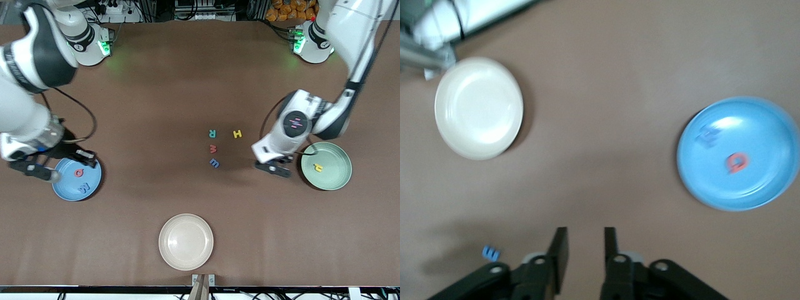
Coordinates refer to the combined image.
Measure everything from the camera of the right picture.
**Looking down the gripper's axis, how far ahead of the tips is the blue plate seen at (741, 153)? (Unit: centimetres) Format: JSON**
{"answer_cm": 27.3}

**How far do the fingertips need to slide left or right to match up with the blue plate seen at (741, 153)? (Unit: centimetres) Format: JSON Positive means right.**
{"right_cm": 26.6}

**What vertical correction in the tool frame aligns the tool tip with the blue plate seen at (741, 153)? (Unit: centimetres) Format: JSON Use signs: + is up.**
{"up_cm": 2.4}

